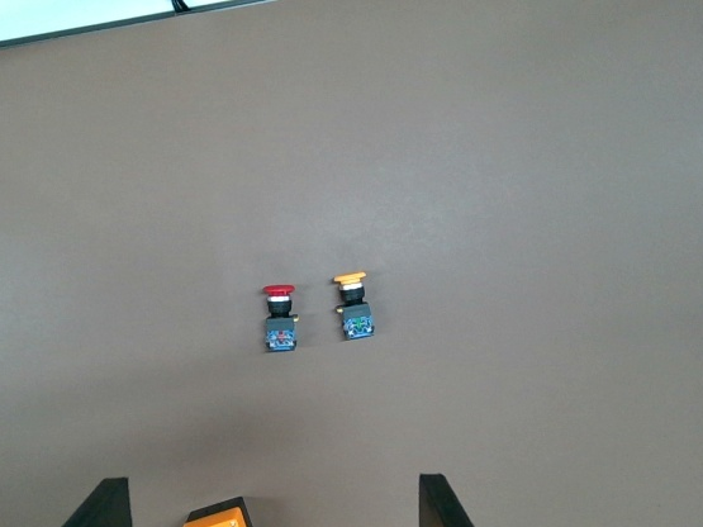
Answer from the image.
remaining stroke from the fingertips to the red cap = 42.7 centimetres
lateral correction for the red cap = left
